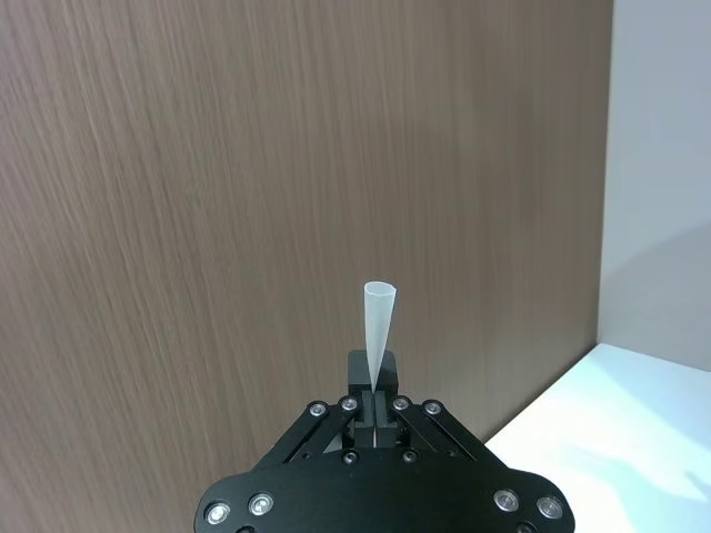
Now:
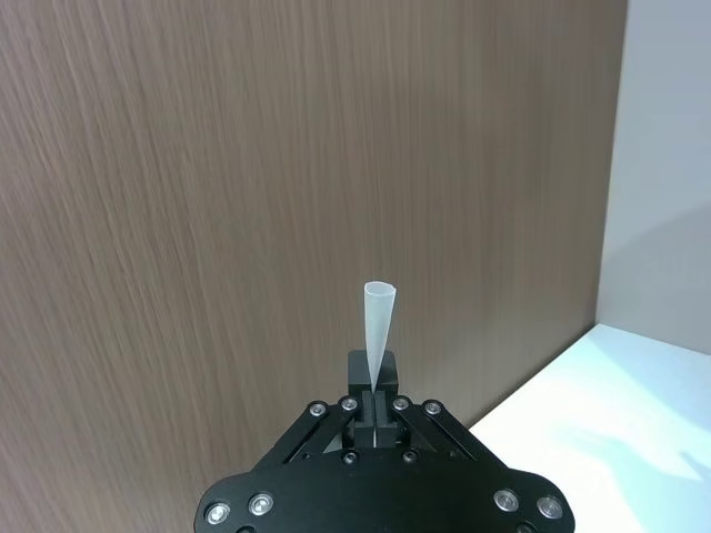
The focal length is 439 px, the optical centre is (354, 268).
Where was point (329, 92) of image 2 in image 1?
[330, 137]
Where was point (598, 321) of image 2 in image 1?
[599, 341]
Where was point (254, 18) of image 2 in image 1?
[259, 74]
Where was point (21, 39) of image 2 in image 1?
[51, 109]
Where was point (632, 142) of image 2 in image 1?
[625, 166]
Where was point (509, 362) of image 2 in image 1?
[511, 384]
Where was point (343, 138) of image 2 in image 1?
[344, 178]
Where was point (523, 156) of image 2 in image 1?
[518, 184]
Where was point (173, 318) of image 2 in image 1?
[186, 355]
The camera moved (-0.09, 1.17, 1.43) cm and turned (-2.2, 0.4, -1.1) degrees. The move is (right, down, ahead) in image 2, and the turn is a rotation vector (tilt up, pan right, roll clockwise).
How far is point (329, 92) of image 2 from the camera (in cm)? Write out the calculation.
Same point in image 1: (330, 137)
Lens distortion: small
Corrected for the turn = (330, 137) rotated by (2.2, -0.4, 1.1) degrees = (329, 118)
Shift in y = 118 - 92 = 26 px
Pixels from centre = 118 - 268 = -150 px
Depth = (focal length * move down - pixels from centre * move ahead) / shift = (439 * 1.17 - (-150) * 1.43) / 26 = (513.63 - (-214.5)) / 26 = 728.13 / 26 = 28.0 cm
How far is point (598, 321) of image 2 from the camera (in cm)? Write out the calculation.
Same point in image 1: (599, 341)
Lens distortion: small
Corrected for the turn = (599, 341) rotated by (2.2, -0.4, 1.1) degrees = (592, 328)
Shift in y = 328 - 321 = 7 px, too small to triangulate
Depth ≈ 68.2 cm
